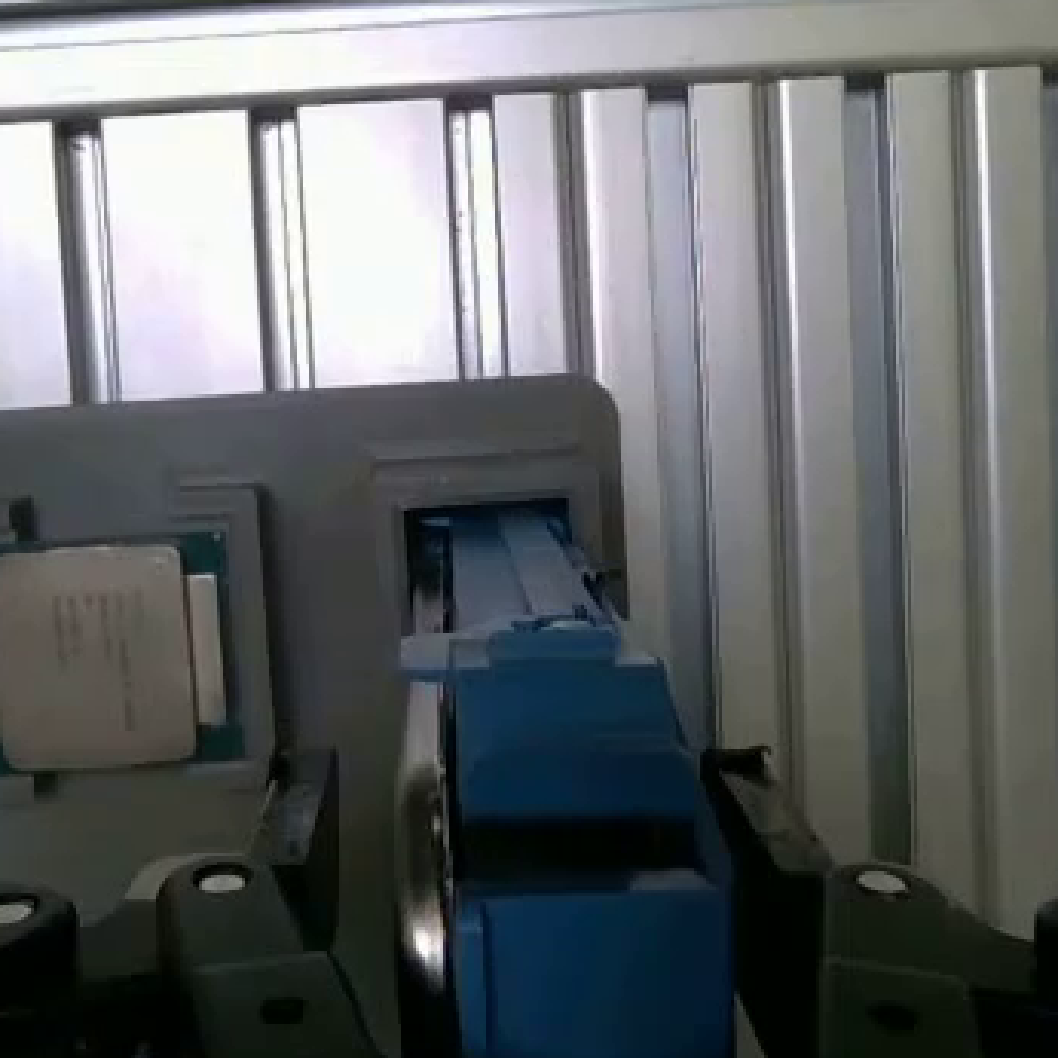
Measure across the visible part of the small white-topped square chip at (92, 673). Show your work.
Physical size ≈ 4.1 cm
Edge pixels: (82, 550), (100, 766)
Apparent size = √((100 - 82)² + (766 - 550)²) = 217 px
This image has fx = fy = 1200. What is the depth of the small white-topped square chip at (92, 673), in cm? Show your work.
Depth = focal length × physical size / apparent size = 1200 × 4.1 / 217 = 22.7 cm
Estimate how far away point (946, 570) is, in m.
0.245
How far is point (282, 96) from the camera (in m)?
0.240
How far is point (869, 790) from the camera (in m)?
0.248
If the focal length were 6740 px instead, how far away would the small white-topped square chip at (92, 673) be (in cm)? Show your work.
Depth = focal length × physical size / apparent size = 6740 × 4.1 / 217 = 127.3 cm
